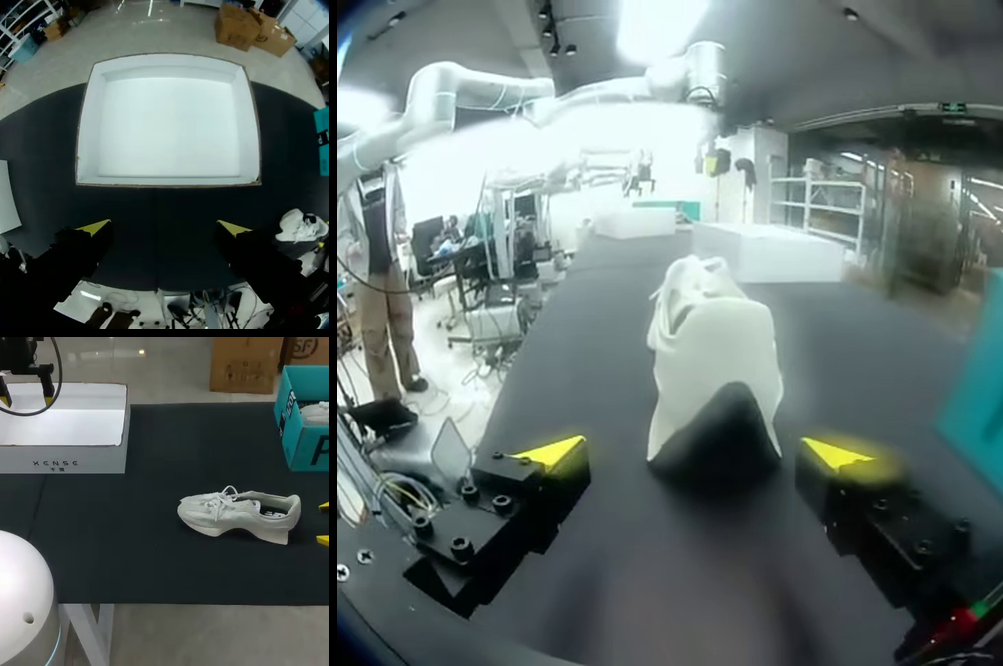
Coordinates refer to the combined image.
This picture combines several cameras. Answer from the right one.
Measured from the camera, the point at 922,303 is 2711 millimetres away.
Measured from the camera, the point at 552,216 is 3664 millimetres away.
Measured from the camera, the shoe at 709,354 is 147 millimetres away.
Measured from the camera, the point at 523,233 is 3477 millimetres away.
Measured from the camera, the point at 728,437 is 155 millimetres away.
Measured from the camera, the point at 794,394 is 250 millimetres away.
